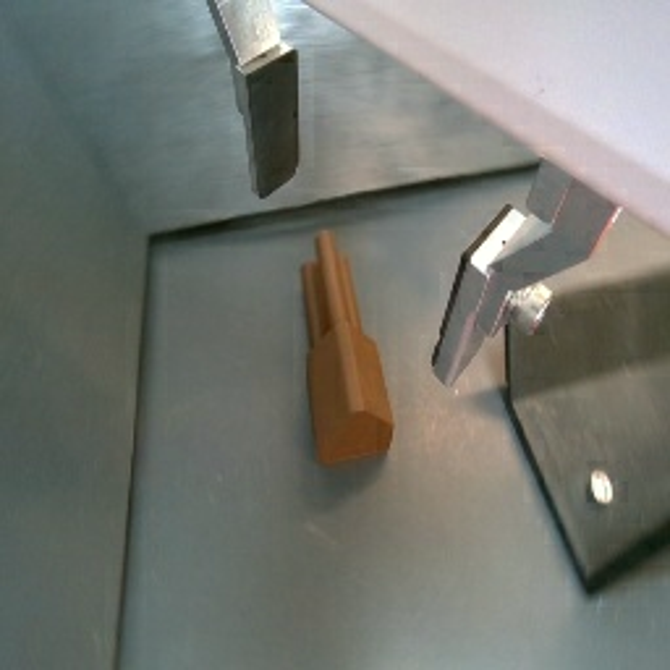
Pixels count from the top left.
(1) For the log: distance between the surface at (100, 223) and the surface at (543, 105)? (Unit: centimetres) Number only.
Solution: 26
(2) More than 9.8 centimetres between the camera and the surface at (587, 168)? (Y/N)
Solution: N
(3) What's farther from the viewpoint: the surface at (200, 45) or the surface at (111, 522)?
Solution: surface at (200, 45)
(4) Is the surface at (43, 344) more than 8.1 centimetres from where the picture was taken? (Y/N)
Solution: Y
